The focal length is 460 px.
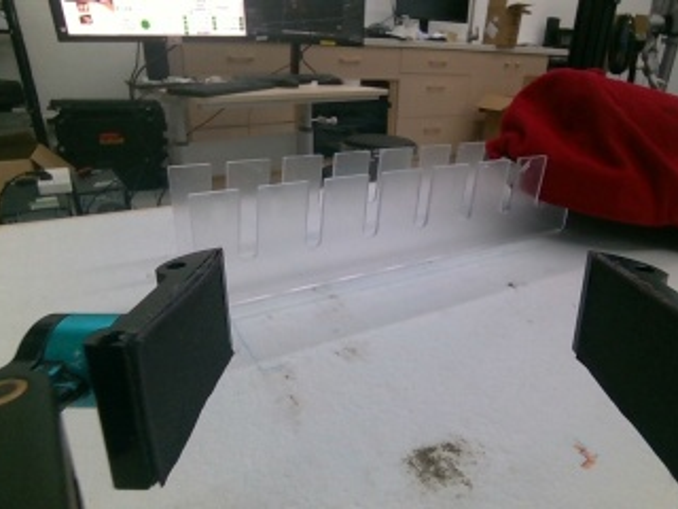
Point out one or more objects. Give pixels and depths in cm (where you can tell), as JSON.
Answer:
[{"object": "cap", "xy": [649, 160], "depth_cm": 32.5}, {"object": "clear plastic slotted rack", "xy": [376, 213]}]

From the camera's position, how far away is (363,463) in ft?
0.527

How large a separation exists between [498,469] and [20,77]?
322.6cm

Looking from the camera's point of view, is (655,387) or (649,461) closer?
(655,387)

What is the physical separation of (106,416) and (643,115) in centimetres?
40.8

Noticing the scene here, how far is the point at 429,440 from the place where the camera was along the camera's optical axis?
17.1 centimetres

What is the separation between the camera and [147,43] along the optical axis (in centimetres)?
161.5

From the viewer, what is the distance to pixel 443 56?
285.9 cm

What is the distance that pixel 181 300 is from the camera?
7.7 cm

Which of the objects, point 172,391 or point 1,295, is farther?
point 1,295

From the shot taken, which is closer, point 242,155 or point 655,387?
point 655,387

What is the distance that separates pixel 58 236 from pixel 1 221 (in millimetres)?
1159

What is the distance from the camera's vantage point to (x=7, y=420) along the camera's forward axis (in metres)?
0.055

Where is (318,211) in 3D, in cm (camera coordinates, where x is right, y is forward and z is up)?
(-1.1, 26.4, 2.5)

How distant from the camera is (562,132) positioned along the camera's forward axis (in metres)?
0.351

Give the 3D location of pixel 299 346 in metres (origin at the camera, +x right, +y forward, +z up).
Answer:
(-0.019, 0.225, -0.045)

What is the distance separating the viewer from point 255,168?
27.8 centimetres

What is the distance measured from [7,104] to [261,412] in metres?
2.921
